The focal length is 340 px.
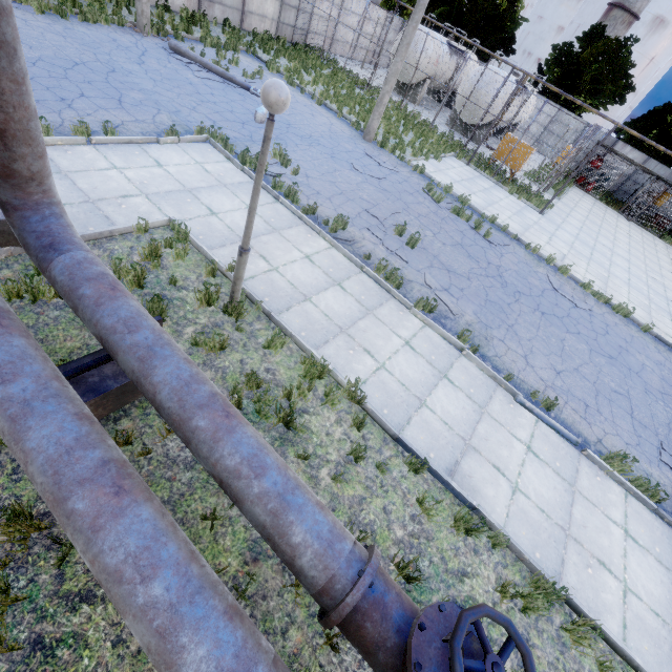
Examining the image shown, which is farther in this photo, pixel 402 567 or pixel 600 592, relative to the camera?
pixel 600 592

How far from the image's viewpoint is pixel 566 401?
7758 millimetres

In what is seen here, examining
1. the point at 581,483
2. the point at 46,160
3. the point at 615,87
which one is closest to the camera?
the point at 46,160

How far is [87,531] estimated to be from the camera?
7.95 ft

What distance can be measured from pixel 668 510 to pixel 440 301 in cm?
613

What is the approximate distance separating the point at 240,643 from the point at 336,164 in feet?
42.0

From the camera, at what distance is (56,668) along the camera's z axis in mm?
2752

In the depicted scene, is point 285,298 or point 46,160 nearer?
point 46,160

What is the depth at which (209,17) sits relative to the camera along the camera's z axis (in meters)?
18.9

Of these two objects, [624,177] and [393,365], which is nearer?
[393,365]

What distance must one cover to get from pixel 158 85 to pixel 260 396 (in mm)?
11724

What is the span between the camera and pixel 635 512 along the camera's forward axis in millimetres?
6262

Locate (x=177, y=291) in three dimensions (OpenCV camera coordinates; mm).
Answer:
(-2695, -761, 5730)

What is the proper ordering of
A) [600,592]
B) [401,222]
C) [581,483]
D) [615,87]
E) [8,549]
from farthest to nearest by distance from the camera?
1. [615,87]
2. [401,222]
3. [581,483]
4. [600,592]
5. [8,549]

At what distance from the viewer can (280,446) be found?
15.2ft

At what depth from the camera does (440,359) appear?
7.09 m

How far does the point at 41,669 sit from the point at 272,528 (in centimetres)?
211

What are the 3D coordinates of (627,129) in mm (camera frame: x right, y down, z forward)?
(12777, -9048, 14734)

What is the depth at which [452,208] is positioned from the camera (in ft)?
42.7

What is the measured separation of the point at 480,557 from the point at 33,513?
5.31 meters

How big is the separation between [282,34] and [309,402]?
2783cm

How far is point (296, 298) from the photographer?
670cm

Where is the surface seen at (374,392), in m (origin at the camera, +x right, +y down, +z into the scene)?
(0.67, 0.98, 5.86)
